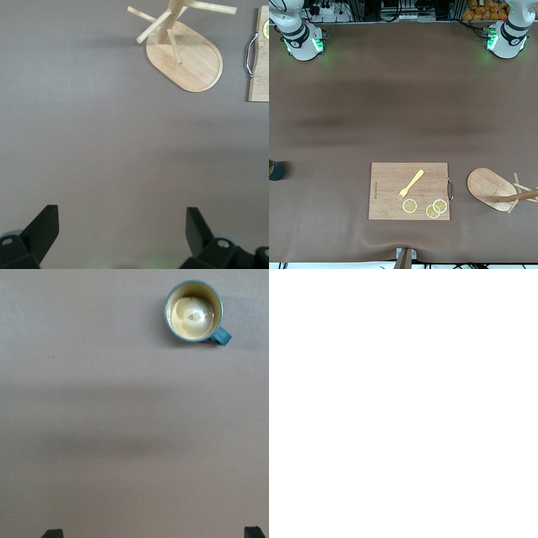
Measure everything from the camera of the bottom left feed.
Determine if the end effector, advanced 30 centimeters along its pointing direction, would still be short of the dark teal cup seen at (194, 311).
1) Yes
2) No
1
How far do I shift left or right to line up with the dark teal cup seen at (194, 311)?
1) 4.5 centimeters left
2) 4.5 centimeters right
2
